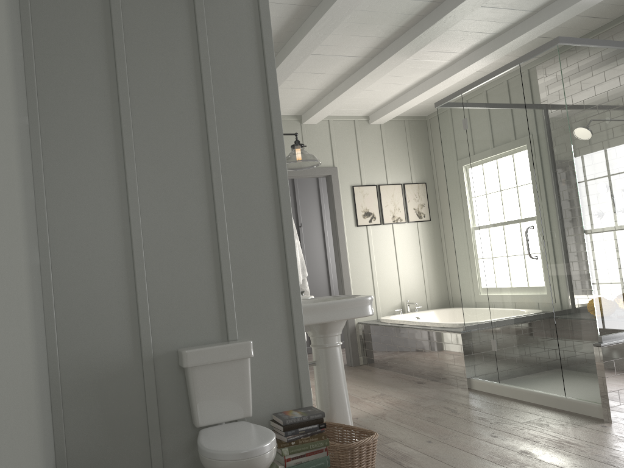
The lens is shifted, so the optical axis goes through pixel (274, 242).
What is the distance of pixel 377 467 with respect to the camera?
2854 mm

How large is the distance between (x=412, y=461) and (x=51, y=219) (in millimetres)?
2201

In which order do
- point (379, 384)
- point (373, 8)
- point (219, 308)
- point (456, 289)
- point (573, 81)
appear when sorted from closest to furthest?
point (219, 308) → point (573, 81) → point (373, 8) → point (379, 384) → point (456, 289)

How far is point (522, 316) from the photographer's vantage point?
3799 mm

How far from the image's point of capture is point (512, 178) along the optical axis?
12.4ft

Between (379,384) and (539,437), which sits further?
(379,384)

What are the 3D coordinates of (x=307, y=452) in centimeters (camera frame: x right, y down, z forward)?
(15, 95, 244)

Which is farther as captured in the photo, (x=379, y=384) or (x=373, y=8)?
(x=379, y=384)

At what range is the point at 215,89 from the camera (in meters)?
2.65

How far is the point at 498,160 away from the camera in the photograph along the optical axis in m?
3.90

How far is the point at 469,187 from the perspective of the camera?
4.20 m

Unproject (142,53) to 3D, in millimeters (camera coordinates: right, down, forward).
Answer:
(-621, -890, 2536)

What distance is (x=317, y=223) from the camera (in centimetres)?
731

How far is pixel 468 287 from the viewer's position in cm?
429

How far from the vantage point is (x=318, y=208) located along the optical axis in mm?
7340

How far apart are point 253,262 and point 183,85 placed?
916 mm

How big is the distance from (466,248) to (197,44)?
2.71 m

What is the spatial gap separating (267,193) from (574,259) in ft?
6.77

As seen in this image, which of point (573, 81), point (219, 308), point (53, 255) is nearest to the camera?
point (53, 255)

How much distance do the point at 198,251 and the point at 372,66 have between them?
9.02ft

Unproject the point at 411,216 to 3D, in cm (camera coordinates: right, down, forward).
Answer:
(159, -30, 627)

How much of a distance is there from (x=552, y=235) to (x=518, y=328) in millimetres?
738

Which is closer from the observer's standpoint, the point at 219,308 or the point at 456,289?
the point at 219,308
